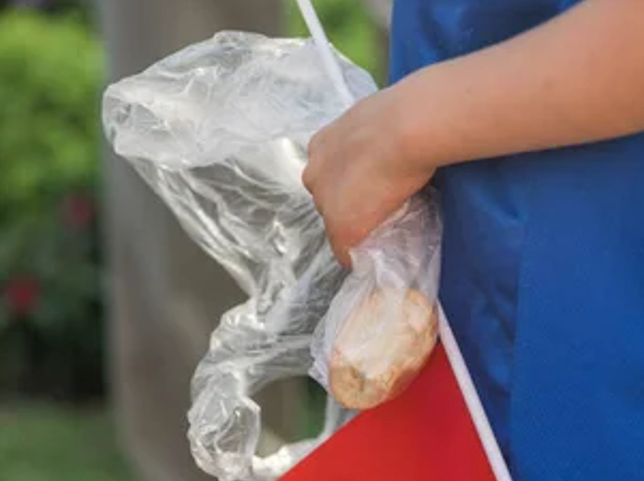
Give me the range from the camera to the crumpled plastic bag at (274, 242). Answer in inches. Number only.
58.0
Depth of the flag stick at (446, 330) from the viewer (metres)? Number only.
1.363
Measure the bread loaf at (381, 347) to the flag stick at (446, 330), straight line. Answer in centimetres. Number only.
3.5
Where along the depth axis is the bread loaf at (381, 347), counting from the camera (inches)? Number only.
52.9
